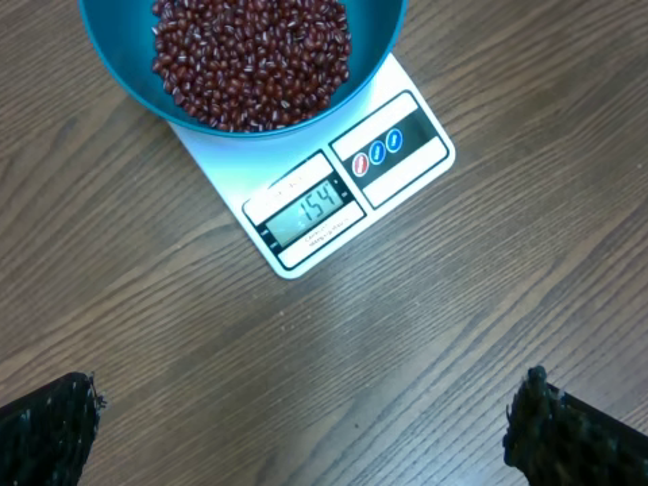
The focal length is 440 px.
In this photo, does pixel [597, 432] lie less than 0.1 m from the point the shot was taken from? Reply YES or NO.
YES.
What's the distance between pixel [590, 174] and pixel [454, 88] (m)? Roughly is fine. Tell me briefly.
The actual distance between pixel [590, 174] and pixel [454, 88] is close to 0.12 m.
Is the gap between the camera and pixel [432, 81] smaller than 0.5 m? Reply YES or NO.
YES.
